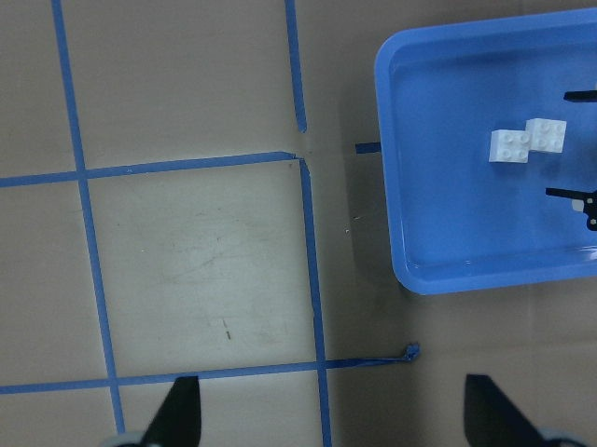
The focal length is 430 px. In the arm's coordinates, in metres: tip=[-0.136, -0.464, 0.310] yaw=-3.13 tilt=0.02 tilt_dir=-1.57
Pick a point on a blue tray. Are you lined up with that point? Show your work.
Blue tray: at (476, 223)
Where the gripper would land: (314, 251)
Offset right in the image ≈ 0.176 m
Offset up in the image ≈ 0.028 m
Image right, in the arm's axes = (cos(yaw), sin(yaw)) = (cos(-3.13), sin(-3.13)) = (-1.000, -0.012)
Image up, in the arm's axes = (-sin(yaw), cos(yaw)) = (0.012, -1.000)
Move = offset right * image right + offset up * image up = 0.176 * (-1.000, -0.012) + 0.028 * (0.012, -1.000) = (-0.176, -0.030) m
Target = tip + move = (-0.136, -0.464) + (-0.176, -0.030) = (-0.312, -0.494) m
Distance to move = sqrt((-0.176)^2 + (-0.030)^2) = 0.179 m
Lined up (within 0.02 m)? 0.179 >= 0.02, so no
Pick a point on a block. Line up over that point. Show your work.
Block: at (510, 144)
Where the gripper would land: (314, 251)
Offset right in the image ≈ 0.201 m
Offset up in the image ≈ 0.111 m
Image right, in the arm's axes = (cos(yaw), sin(yaw)) = (cos(-3.13), sin(-3.13)) = (-1.000, -0.012)
Image up, in the arm's axes = (-sin(yaw), cos(yaw)) = (0.012, -1.000)
Move = offset right * image right + offset up * image up = 0.201 * (-1.000, -0.012) + 0.111 * (0.012, -1.000) = (-0.200, -0.113) m
Target = tip + move = (-0.136, -0.464) + (-0.200, -0.113) = (-0.336, -0.577) m
Distance to move = sqrt((-0.200)^2 + (-0.113)^2) = 0.230 m
Lined up before the move (within 0.02 m)? 0.230 >= 0.02, so no
